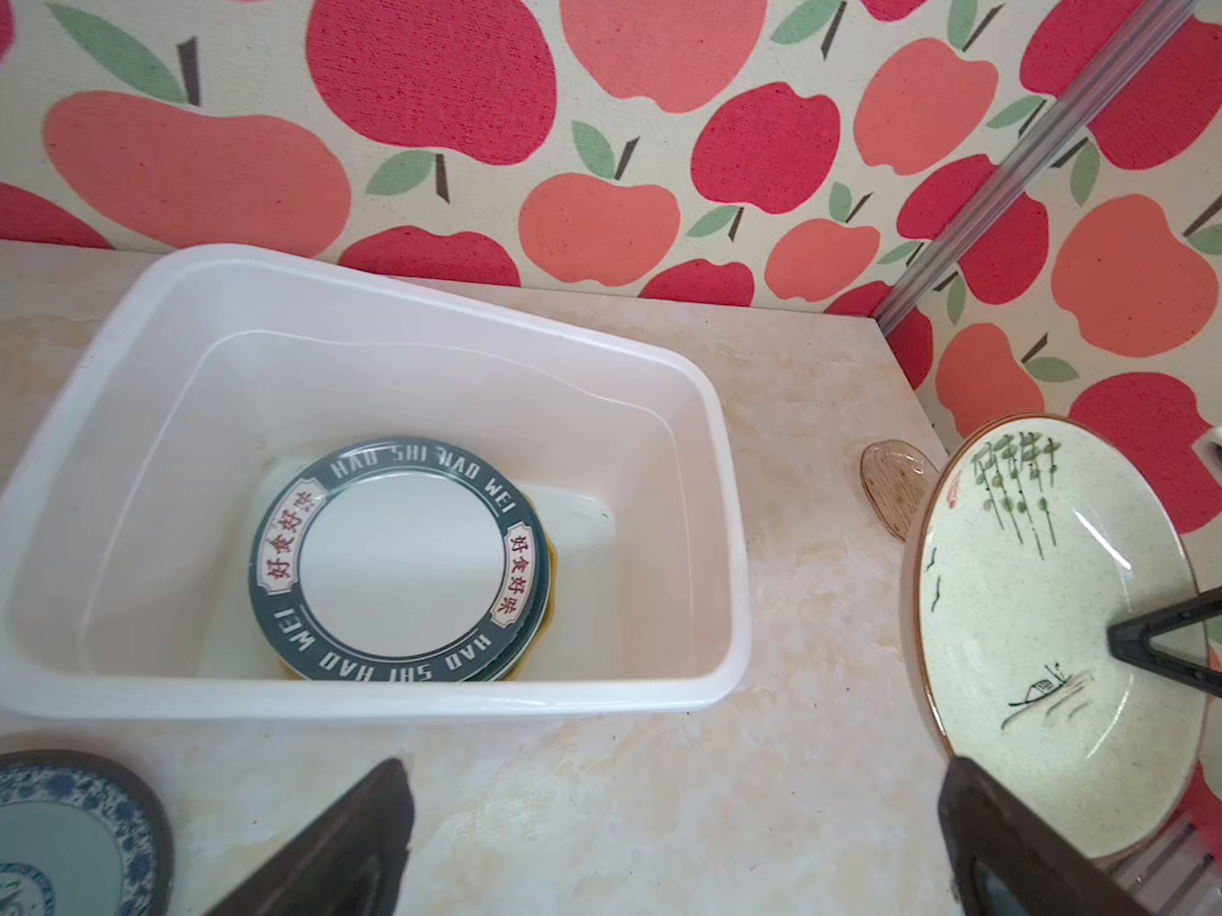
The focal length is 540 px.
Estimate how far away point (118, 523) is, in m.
0.256
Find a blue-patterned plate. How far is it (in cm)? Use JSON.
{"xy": [39, 831], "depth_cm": 29.0}
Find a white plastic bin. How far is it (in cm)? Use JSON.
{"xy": [260, 357], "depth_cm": 34.0}
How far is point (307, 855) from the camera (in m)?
0.071
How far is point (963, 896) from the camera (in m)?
0.088
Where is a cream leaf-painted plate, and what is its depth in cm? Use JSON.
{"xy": [1045, 546], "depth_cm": 27.3}
